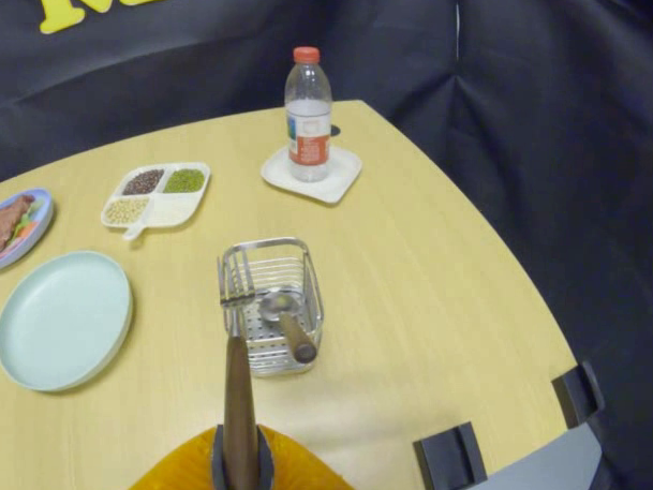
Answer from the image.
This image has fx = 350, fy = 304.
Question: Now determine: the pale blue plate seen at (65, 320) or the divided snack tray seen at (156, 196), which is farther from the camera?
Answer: It would be the divided snack tray.

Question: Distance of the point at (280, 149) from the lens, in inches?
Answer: About 22.7 in.

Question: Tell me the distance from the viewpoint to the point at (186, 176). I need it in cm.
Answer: 52.5 cm.

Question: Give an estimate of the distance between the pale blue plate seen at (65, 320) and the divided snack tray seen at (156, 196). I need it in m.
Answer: Around 0.256 m.

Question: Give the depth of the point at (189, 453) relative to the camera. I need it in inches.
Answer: Depth: 3.7 in.

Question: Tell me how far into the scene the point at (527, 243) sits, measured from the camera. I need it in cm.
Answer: Somewhere near 82.9 cm.

